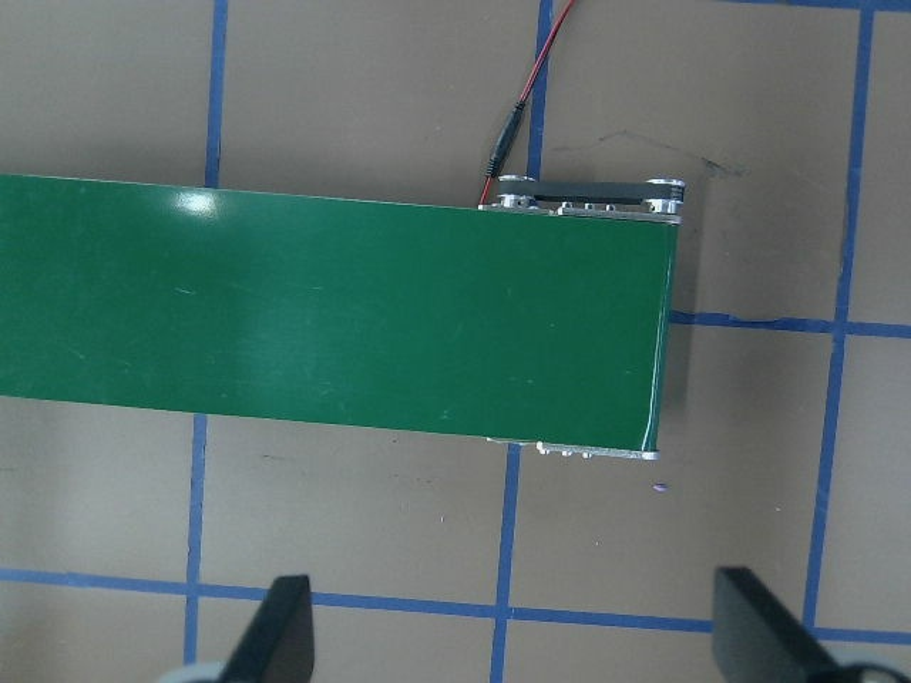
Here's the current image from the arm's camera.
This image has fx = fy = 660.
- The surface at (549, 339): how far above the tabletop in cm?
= 7.1
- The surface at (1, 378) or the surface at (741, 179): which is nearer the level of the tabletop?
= surface at (741, 179)
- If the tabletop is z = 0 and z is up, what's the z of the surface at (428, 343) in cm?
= 7.2
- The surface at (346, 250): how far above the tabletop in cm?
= 7.0
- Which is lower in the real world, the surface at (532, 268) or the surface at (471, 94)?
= surface at (471, 94)
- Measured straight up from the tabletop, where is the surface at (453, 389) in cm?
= 7.2
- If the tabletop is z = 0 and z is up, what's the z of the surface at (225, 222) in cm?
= 7.0
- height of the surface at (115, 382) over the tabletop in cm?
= 7.1
